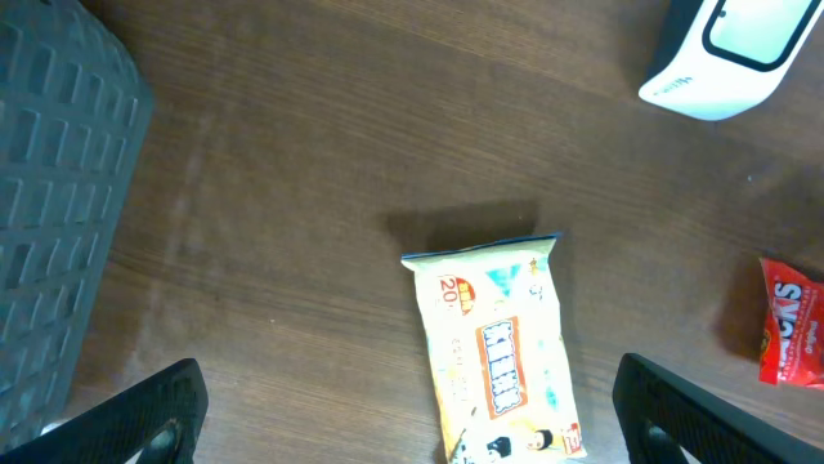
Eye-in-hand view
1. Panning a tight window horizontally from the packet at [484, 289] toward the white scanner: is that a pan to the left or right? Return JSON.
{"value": "right"}
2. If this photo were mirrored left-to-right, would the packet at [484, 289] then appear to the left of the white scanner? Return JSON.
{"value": "no"}
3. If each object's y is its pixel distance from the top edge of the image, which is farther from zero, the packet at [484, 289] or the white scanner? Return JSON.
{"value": "the packet"}
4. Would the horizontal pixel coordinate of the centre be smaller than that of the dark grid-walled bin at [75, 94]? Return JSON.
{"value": "no"}
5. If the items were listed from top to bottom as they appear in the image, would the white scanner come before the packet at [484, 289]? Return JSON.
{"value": "yes"}
